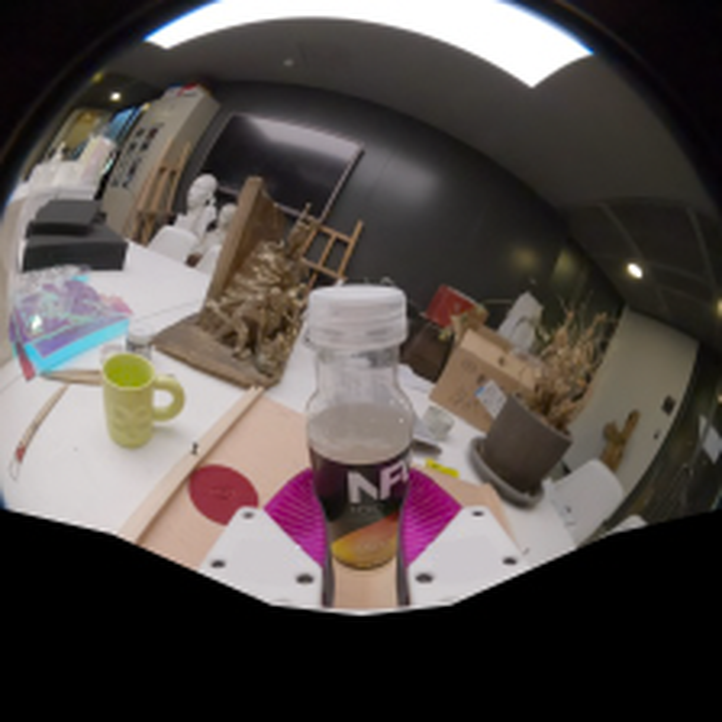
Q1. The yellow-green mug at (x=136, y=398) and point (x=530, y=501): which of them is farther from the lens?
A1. point (x=530, y=501)

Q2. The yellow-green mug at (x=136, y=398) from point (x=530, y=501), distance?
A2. about 76.6cm

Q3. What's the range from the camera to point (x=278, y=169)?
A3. about 202.9cm

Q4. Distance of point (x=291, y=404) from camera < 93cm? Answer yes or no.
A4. yes

